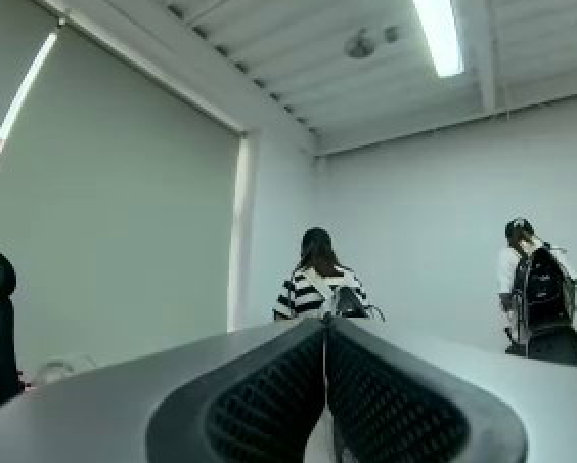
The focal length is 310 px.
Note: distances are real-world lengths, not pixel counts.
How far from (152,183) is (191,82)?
2.852 feet

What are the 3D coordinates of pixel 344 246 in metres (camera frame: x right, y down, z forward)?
(0.640, 0.185, 3.531)

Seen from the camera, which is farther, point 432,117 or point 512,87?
point 432,117

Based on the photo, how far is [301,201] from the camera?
3363mm

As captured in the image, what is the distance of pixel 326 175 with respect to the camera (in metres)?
3.737

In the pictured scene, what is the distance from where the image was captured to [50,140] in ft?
5.409

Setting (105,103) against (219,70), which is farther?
(219,70)

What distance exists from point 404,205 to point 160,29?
112.29 inches

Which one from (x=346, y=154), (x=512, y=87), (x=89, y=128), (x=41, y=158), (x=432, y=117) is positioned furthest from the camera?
(x=346, y=154)

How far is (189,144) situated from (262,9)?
123.1 cm

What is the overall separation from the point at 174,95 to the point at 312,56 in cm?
119.3

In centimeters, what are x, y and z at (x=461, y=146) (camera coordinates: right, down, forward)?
(186.4, -87.7, 292.5)

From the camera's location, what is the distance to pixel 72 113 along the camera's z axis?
1.742m

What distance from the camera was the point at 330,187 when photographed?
148.35 inches

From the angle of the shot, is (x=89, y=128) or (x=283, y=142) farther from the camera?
(x=283, y=142)

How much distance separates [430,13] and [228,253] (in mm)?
2417

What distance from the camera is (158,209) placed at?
2.267 meters

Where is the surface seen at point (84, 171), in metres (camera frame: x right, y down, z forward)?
(-1.334, -0.347, 1.839)

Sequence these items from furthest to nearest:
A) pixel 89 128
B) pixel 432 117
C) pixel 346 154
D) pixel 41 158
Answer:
pixel 346 154, pixel 432 117, pixel 89 128, pixel 41 158

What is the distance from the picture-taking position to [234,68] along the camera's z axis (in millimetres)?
2516

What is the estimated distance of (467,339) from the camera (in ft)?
8.652

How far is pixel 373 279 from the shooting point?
10.741ft

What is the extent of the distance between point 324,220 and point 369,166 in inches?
33.03
